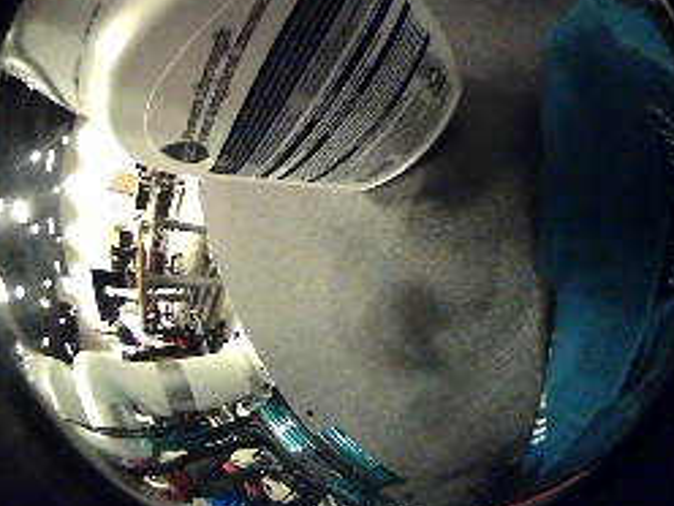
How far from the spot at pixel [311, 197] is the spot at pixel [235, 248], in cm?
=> 14.7
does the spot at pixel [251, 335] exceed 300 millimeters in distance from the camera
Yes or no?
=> No.
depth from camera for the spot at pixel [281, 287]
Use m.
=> 0.199
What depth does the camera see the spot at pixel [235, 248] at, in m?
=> 0.260
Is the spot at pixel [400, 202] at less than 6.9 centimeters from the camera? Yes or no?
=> No.
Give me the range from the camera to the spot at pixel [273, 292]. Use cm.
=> 20.7
